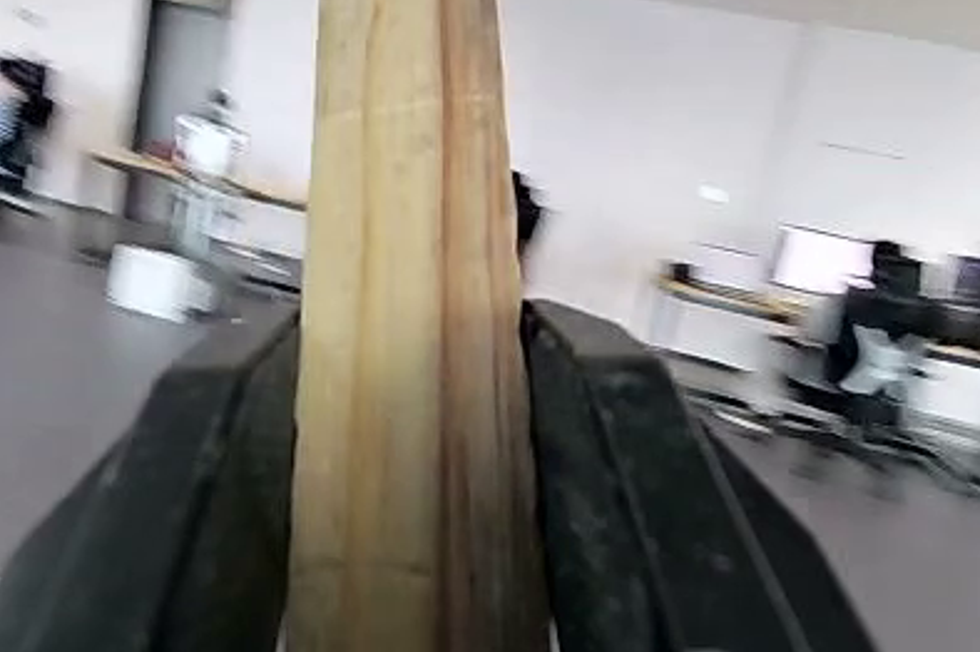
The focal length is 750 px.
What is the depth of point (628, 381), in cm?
7.5
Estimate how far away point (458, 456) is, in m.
0.08
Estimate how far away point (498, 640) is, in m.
0.08
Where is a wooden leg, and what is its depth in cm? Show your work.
Location: (411, 205)
Opposite edges: (299, 323), (518, 323)
Span in the image = 518 - 299 = 219 px
Physical span ~ 2.6 cm
Distance = focal length * physical span / span in the image = 750 * 2.6 / 219 = 8.9 cm
